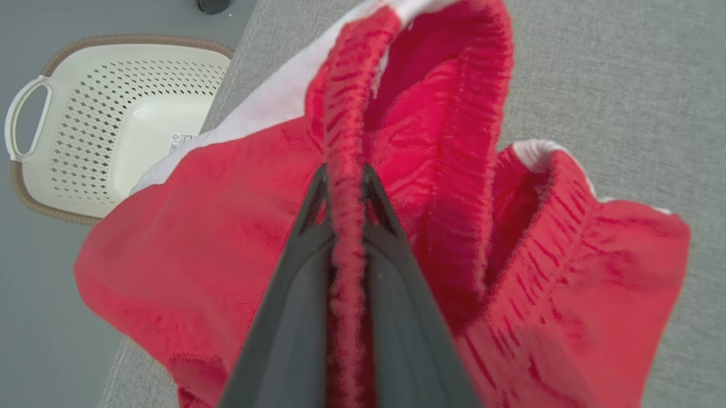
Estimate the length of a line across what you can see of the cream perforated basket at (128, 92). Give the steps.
Actual size ≈ 27.9 cm
Edge pixels: (16, 193), (189, 39)
Size in pixels = √((189 - 16)² + (193 - 39)²) = 232 px
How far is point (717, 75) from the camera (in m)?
0.178
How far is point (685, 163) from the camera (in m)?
0.167
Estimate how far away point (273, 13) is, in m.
0.253
